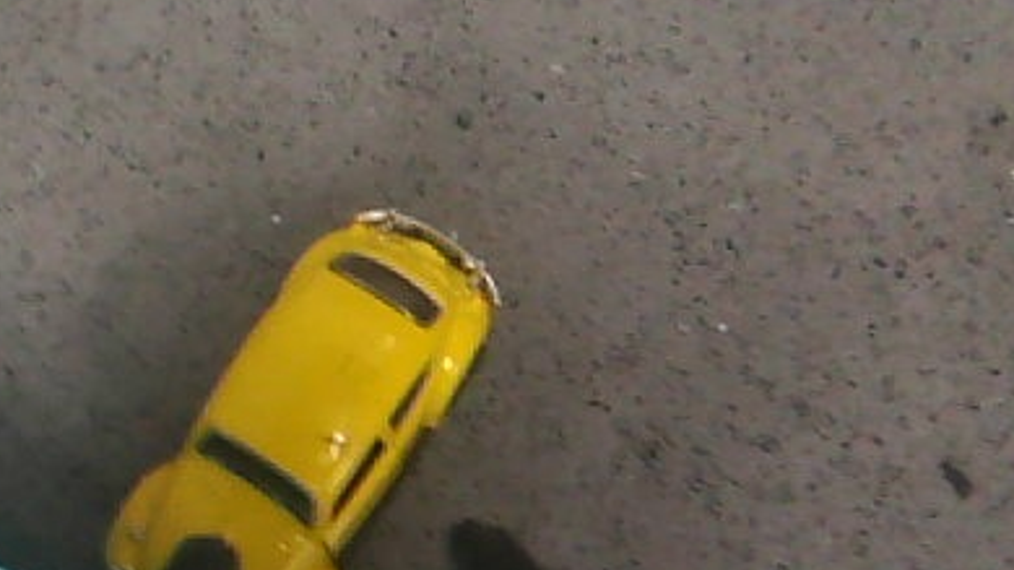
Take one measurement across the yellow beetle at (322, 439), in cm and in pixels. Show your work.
True size ≈ 4.1 cm
Edge pixels: (227, 372), (386, 485)
Size in pixels = sqrt((386 - 227)^2 + (485 - 372)^2) = 195 px
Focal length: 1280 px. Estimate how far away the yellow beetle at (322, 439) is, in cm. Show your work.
Distance from the camera = focal length * true size / size in pixels = 1280 * 4.1 / 195 = 26.9 cm
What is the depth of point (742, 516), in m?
0.284
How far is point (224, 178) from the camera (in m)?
0.313
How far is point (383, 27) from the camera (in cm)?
32.4
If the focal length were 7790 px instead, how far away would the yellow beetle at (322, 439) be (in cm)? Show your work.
Distance from the camera = focal length * true size / size in pixels = 7790 * 4.1 / 195 = 163.8 cm
